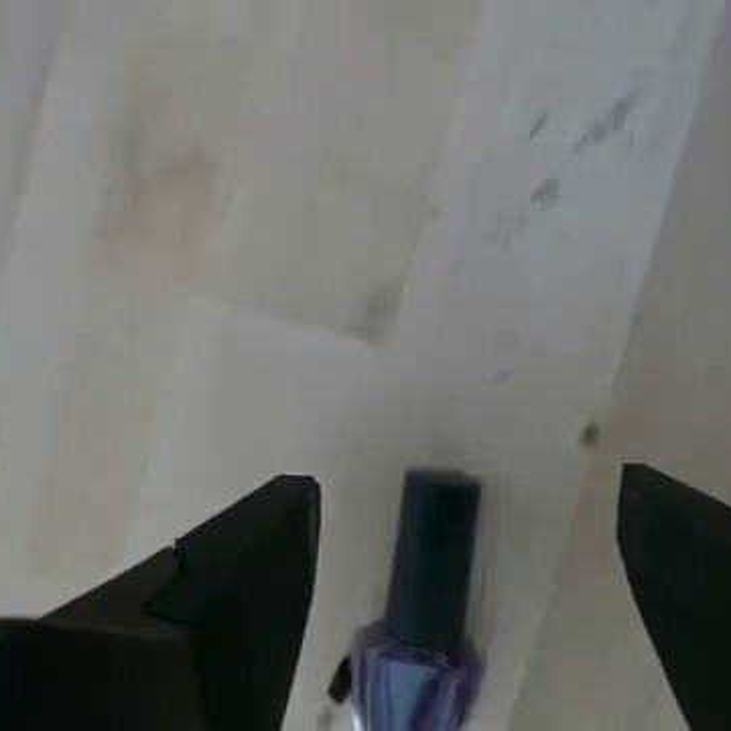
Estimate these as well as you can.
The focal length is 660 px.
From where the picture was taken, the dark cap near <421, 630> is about 128 mm away.
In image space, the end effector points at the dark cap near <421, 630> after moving down.
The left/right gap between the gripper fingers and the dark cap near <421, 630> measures 7 mm left.
